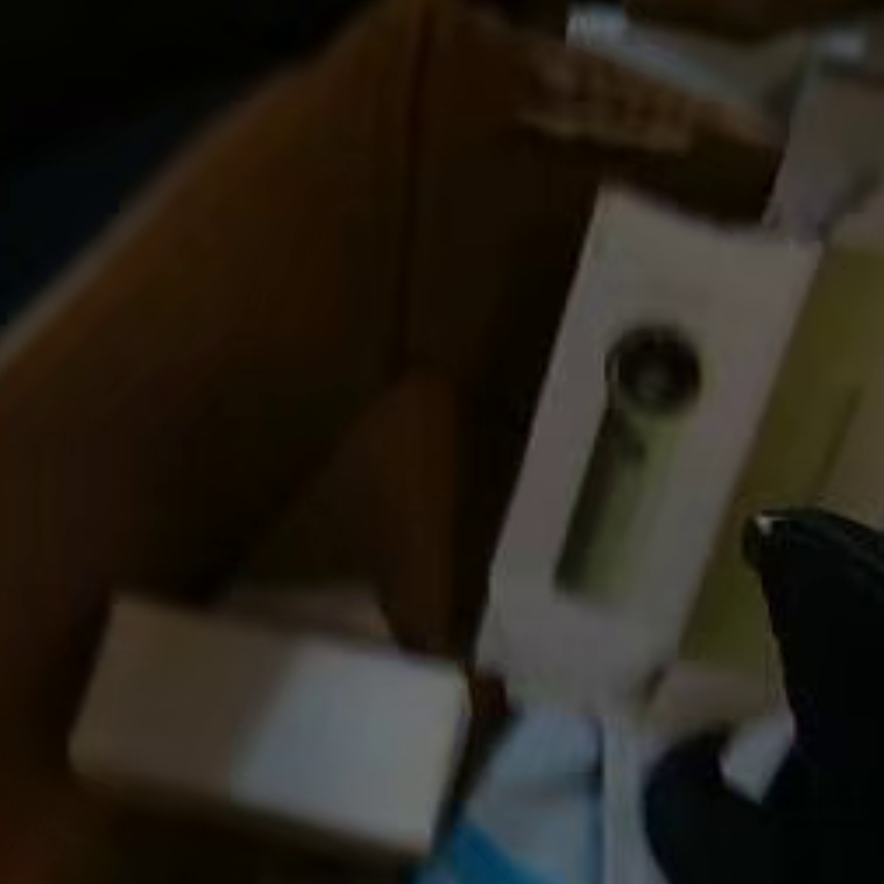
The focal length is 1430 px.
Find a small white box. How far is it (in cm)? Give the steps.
Location: (267, 725)
Edge pixels: (92, 679), (454, 772)
Size in pixels = sqrt((454 - 92)**2 + (772 - 679)**2) = 374 px
Real size ~ 9.4 cm
Distance = focal length * real size / size in pixels = 1430 * 9.4 / 374 = 35.9 cm
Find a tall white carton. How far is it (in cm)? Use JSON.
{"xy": [707, 417], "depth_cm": 34.6}
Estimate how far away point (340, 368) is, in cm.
44.5
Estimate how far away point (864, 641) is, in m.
0.095
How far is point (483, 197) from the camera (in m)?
0.408
